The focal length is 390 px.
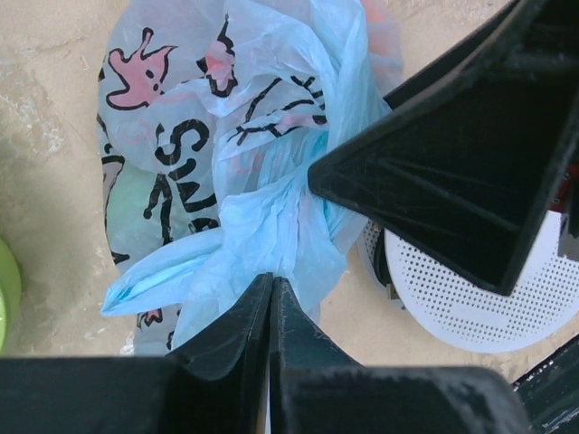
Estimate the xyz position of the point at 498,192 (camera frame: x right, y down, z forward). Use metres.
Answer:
(0.060, -0.007, 0.109)

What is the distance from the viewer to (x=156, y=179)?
0.661 ft

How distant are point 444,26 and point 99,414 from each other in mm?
382

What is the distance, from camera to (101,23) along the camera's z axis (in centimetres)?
28.4

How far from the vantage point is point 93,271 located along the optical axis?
301mm

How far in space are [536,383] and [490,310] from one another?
166 millimetres

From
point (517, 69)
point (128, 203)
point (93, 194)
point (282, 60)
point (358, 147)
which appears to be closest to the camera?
point (517, 69)

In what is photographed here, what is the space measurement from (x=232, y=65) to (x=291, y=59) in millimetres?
25

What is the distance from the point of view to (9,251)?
0.277 meters

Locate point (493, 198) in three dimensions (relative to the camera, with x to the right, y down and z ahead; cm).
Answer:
(5.9, -0.5, 11.1)

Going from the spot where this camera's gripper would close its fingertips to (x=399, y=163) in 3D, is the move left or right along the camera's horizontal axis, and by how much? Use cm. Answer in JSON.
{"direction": "right", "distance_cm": 4.2}

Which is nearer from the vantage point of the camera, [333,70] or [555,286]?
[333,70]

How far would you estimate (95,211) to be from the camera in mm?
297

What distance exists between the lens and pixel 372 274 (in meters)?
0.340

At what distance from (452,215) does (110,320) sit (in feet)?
0.920

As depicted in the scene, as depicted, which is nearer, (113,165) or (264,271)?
(264,271)

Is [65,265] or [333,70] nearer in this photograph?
[333,70]

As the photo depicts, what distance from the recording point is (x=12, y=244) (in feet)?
0.946

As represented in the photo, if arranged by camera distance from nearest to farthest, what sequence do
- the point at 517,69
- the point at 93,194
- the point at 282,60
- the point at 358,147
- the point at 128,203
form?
the point at 517,69 < the point at 358,147 < the point at 282,60 < the point at 128,203 < the point at 93,194

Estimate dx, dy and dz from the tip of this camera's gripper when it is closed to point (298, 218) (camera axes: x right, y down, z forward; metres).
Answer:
(0.010, -0.025, 0.005)

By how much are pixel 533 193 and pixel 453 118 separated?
0.029 metres

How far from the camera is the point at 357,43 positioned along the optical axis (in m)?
0.145

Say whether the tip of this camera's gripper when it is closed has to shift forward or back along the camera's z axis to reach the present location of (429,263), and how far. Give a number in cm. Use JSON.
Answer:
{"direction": "forward", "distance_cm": 13.2}

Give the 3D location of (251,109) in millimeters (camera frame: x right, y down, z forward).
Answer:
(-16, -45, 165)

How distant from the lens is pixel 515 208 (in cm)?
10.7

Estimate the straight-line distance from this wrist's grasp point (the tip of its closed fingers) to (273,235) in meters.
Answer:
0.019
